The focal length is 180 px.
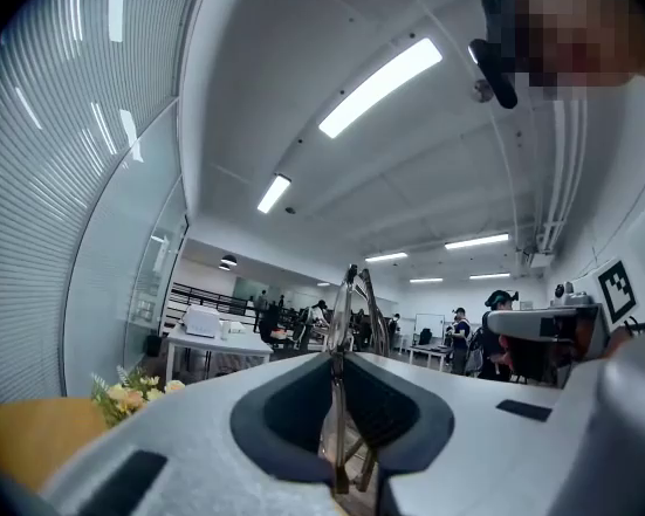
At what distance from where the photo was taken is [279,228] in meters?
4.742

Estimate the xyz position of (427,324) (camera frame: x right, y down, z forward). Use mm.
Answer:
(3461, 2193, 5018)

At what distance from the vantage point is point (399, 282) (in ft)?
19.451

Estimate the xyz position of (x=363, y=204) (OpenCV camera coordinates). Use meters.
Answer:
(0.929, -1.248, 3.917)

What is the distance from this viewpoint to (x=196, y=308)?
1.570 meters

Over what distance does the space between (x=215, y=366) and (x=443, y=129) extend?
4955 millimetres

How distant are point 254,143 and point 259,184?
3.555ft

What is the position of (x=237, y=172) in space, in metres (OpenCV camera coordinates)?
(-1.781, -1.780, 3.336)

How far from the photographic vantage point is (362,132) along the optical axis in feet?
7.628

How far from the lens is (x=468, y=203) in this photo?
2.876 metres

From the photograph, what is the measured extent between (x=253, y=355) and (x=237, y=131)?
3208mm

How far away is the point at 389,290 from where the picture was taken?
569.7 cm

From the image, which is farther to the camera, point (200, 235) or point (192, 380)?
point (200, 235)

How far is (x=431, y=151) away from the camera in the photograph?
2.250 metres

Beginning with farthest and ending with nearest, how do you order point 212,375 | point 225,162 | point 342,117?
point 225,162 → point 212,375 → point 342,117

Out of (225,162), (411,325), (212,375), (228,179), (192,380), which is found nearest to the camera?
(192,380)

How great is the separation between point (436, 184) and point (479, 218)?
155.2 cm

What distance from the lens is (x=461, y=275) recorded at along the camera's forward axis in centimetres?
500.3

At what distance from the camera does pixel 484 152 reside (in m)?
1.859

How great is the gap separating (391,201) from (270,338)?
4.041 metres

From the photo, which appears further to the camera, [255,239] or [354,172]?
[255,239]

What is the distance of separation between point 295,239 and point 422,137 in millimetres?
3840

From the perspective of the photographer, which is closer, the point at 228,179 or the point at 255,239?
the point at 228,179
